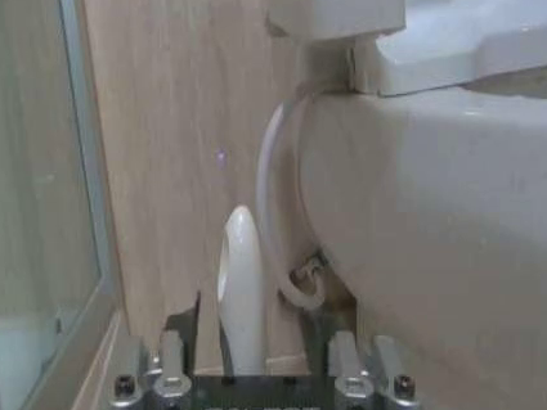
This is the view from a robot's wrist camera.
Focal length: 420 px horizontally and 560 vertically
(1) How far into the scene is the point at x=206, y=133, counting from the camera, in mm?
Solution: About 710 millimetres.
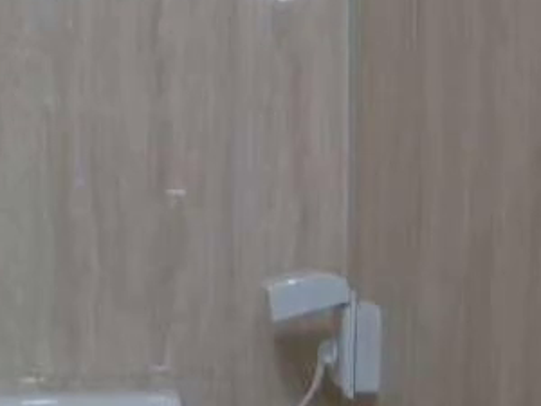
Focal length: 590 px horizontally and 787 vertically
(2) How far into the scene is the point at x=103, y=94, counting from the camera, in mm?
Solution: About 831 millimetres.
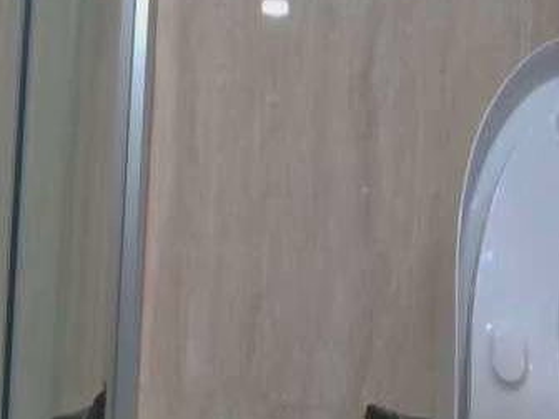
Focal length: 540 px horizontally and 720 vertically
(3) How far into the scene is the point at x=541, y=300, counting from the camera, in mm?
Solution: About 537 millimetres.
